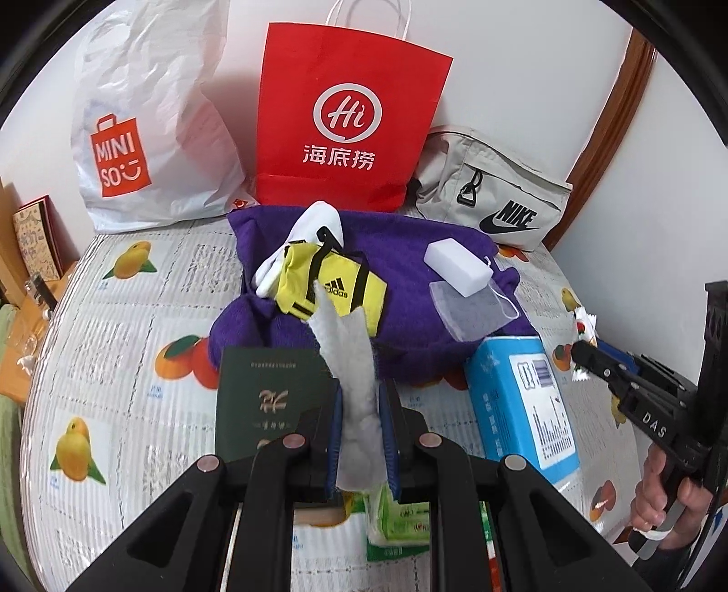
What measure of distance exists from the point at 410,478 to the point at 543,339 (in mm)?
395

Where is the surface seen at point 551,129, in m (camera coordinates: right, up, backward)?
(0.431, 0.419, -0.408)

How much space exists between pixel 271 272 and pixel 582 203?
0.769 metres

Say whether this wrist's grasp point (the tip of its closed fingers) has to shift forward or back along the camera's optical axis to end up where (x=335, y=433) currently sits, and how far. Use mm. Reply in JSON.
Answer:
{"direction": "back", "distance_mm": 38}

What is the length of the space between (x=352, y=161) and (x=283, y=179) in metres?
0.101

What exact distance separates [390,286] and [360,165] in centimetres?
17.7

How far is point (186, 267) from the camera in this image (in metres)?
0.281

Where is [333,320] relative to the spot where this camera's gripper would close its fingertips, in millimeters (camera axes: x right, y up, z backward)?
(-13, 33, -11)

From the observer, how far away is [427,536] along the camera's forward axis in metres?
0.157

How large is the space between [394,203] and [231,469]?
417mm

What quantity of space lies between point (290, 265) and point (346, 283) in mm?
61

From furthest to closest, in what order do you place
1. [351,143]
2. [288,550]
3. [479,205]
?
[479,205] > [351,143] > [288,550]

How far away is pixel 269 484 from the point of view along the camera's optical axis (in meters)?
0.060

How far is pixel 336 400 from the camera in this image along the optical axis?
107mm

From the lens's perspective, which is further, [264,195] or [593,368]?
[264,195]

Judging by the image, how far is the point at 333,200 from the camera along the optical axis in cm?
39.0

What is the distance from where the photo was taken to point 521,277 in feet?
1.436

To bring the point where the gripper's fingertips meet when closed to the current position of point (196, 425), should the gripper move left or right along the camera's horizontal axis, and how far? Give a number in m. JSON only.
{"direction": "left", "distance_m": 0.137}

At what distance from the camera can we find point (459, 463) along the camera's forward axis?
6.8cm

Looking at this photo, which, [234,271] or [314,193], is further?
[314,193]

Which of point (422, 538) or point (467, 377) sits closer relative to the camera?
point (422, 538)

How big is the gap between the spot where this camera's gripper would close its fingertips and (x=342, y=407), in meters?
0.016

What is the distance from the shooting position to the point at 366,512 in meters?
0.185

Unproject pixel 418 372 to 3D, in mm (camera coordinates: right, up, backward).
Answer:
(54, -52, -247)

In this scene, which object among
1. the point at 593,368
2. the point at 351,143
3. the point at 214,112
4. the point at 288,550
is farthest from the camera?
the point at 351,143

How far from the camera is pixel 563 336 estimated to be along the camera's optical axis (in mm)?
376

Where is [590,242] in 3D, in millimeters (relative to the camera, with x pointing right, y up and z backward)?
(601, 190, -521)
